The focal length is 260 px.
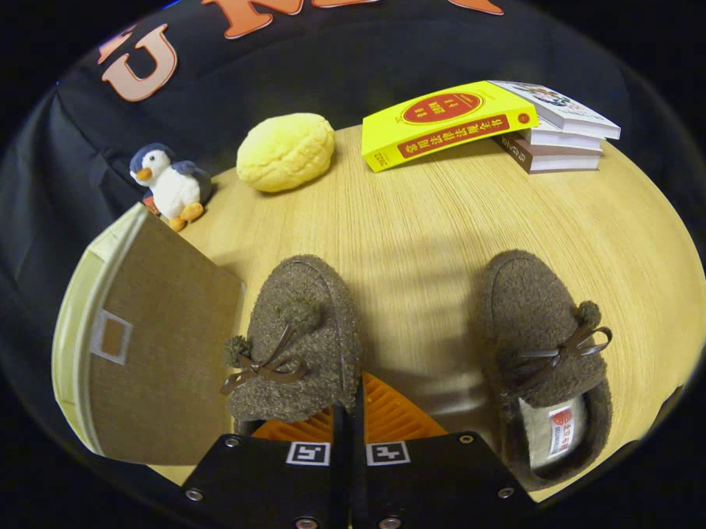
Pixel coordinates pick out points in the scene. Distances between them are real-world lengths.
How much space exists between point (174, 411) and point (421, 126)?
1.487ft

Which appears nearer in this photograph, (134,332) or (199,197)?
(134,332)

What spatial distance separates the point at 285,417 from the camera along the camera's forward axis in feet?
0.290

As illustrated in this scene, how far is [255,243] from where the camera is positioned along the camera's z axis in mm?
348

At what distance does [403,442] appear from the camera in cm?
6.4

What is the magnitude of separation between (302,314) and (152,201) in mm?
550

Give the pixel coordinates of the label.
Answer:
[560, 430]

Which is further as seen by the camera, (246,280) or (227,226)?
(227,226)

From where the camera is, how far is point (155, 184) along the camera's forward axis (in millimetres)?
385

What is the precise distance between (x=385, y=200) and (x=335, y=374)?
0.854 feet

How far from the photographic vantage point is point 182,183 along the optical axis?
410 mm

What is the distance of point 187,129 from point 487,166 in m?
0.765

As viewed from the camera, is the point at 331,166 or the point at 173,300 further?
the point at 331,166

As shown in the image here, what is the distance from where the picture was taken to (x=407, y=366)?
0.197m

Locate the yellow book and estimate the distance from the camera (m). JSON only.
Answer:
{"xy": [444, 124], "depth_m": 0.269}

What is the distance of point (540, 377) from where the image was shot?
0.323ft

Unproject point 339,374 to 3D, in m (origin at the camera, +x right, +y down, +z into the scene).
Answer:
(-0.006, 0.059, 0.110)

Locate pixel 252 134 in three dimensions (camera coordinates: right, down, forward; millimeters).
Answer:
(-153, -232, 326)

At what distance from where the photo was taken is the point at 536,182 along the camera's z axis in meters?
0.258
